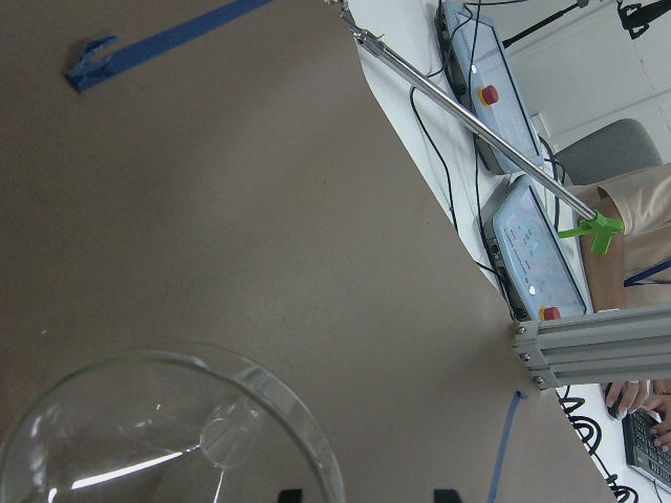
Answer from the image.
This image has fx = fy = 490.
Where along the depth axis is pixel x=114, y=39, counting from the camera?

0.236 m.

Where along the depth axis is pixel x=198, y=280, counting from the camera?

0.239 m.

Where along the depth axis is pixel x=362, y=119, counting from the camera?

0.375 m.

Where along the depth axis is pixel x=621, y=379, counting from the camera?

0.429 m.

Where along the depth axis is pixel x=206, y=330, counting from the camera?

0.236 m.

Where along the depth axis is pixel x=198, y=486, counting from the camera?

0.212 m.

